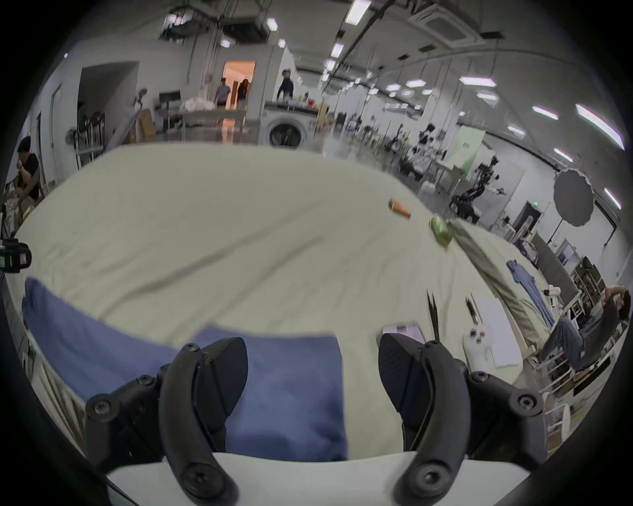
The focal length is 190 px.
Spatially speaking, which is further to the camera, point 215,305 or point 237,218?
point 237,218

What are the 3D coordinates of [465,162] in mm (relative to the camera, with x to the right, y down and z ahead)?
(3819, -2333, 3434)

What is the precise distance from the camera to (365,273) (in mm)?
345

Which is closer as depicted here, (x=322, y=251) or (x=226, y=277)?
(x=226, y=277)

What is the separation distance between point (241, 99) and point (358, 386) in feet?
24.818

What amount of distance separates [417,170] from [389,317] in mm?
4904

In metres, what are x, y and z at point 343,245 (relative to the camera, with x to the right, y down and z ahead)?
(0.057, -0.017, 0.392)

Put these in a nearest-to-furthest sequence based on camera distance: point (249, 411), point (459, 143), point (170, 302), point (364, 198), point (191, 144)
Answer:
point (249, 411)
point (170, 302)
point (364, 198)
point (191, 144)
point (459, 143)

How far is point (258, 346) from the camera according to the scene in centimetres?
20.4

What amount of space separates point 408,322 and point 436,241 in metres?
0.393

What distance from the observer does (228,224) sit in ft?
1.170

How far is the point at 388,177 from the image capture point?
99.6cm

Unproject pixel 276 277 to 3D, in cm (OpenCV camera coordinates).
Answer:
(-6.3, 3.9, 29.2)

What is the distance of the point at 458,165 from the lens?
12.015 feet

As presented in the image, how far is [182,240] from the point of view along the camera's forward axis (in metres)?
0.294

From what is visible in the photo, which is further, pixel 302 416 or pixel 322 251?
pixel 322 251

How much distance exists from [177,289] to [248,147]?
33.82 inches

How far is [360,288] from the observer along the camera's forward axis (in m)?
0.315

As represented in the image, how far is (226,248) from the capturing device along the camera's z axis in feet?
1.016

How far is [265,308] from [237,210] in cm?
25.2

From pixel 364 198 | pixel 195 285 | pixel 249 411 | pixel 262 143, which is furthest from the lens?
pixel 262 143

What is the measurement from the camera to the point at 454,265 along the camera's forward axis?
1.522ft

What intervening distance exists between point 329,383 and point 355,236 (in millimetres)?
318
